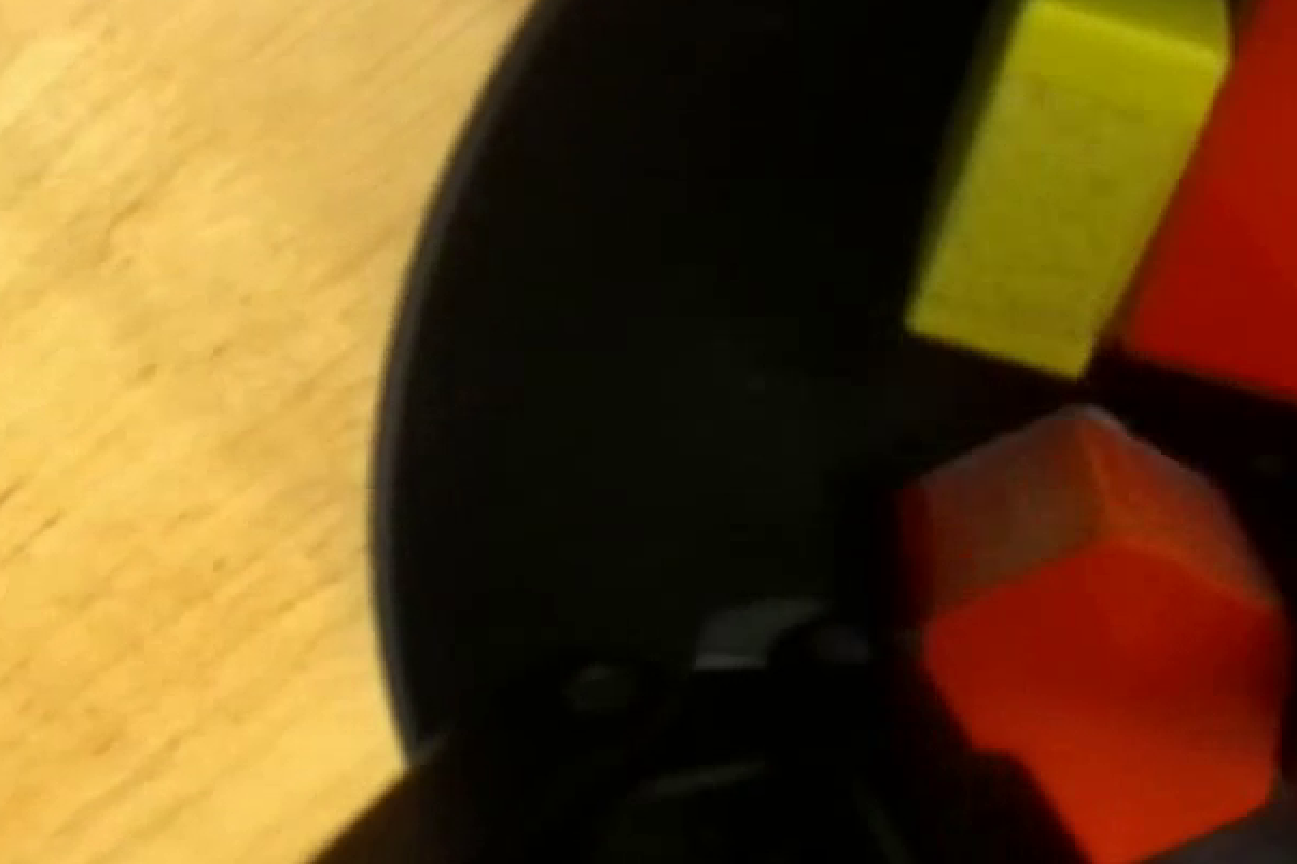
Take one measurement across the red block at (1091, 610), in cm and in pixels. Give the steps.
Actual size: about 4.1 cm
Edge pixels: (1005, 438), (1202, 833)
Size in the image = sqrt((1202 - 1005)^2 + (833 - 438)^2) = 441 px
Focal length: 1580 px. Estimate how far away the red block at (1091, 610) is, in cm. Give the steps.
Distance = focal length * actual size / size in the image = 1580 * 4.1 / 441 = 14.7 cm
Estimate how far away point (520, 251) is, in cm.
13.4
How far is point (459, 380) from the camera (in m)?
0.136
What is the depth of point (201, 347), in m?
0.198
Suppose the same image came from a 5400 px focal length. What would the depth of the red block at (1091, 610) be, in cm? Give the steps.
Distance = focal length * actual size / size in the image = 5400 * 4.1 / 441 = 50.2 cm
